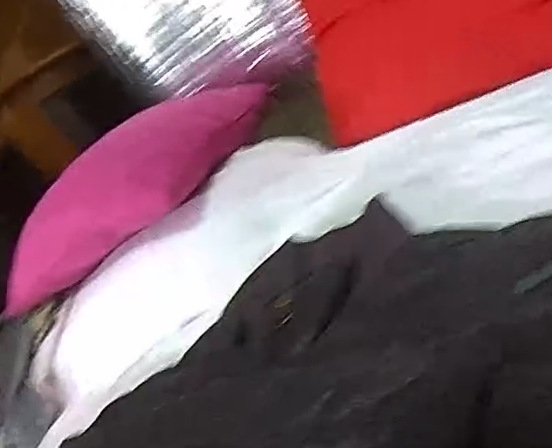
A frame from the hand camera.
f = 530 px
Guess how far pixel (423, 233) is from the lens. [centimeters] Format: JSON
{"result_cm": 32.6}
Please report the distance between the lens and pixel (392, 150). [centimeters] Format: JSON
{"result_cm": 53.8}
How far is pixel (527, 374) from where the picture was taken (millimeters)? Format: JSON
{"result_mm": 172}
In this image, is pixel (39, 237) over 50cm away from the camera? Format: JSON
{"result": true}
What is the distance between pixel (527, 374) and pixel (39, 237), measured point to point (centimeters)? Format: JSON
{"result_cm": 68.8}
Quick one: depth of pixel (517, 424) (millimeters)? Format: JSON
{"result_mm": 156}
